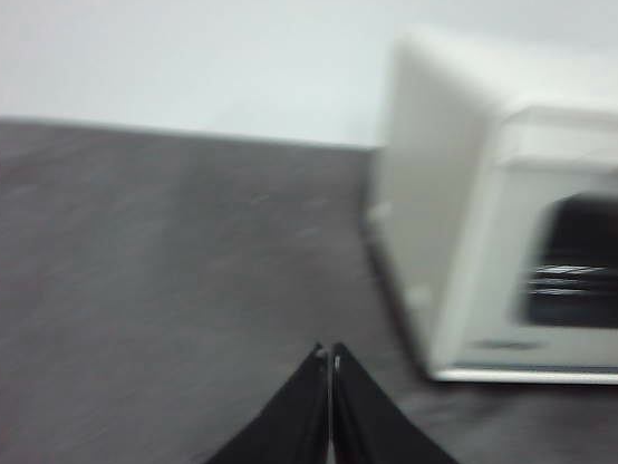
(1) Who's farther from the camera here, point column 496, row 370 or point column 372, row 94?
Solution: point column 372, row 94
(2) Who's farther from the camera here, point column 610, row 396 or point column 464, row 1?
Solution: point column 464, row 1
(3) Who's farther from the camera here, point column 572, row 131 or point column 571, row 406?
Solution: point column 571, row 406
